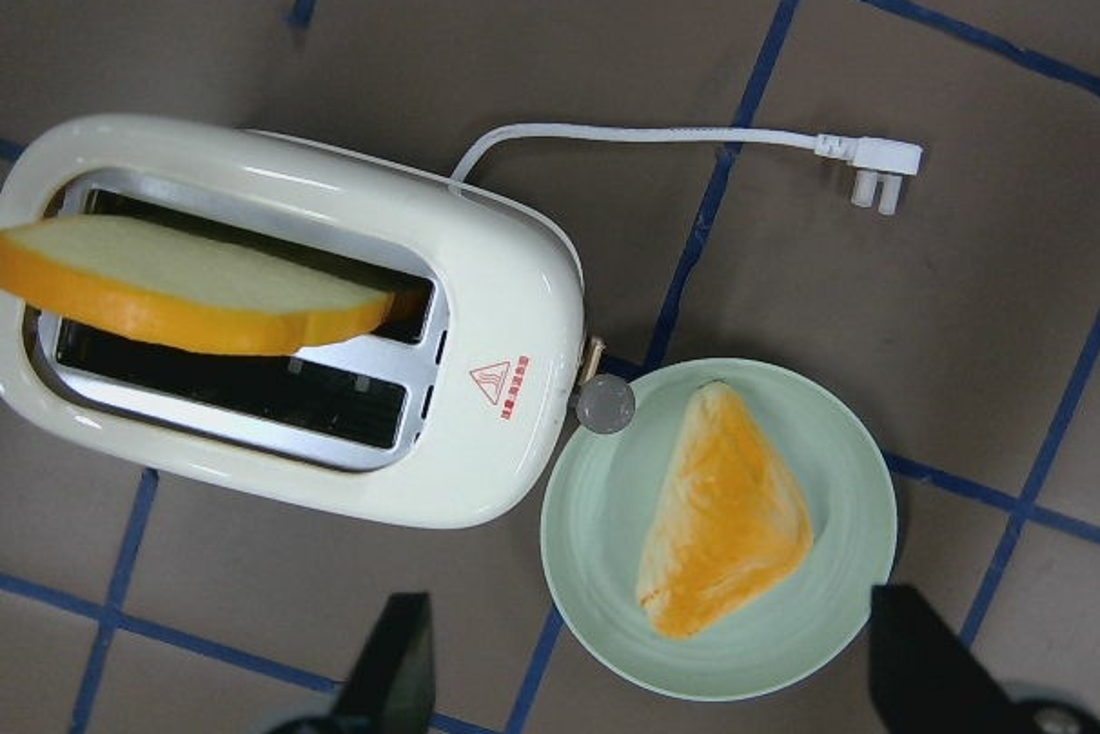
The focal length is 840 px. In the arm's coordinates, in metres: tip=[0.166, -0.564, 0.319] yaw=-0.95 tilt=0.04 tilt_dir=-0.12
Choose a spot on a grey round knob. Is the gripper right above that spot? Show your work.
Grey round knob: pixel (607, 404)
Where the gripper would land: (605, 428)
Offset right in the image ≈ 0.000 m
Offset up in the image ≈ 0.011 m
Image right, in the arm's axes = (cos(yaw), sin(yaw)) = (cos(-0.95), sin(-0.95)) = (0.582, -0.813)
Image up, in the arm's axes = (-sin(yaw), cos(yaw)) = (0.813, 0.582)
Move = offset right * image right + offset up * image up = 0.000 * (0.582, -0.813) + 0.011 * (0.813, 0.582) = (0.009, 0.006) m
New position = tip + move = (0.166, -0.564) + (0.009, 0.006) = (0.175, -0.558) m
Distance to move = sqrt(0.009^2 + 0.006^2) = 0.011 m
Lined up (within 0.02 m)? 0.011 < 0.02, so yes
